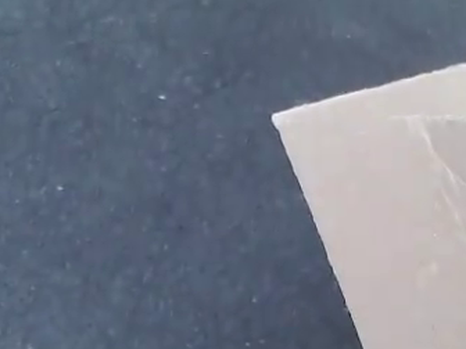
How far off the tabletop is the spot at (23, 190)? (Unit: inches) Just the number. 0.0
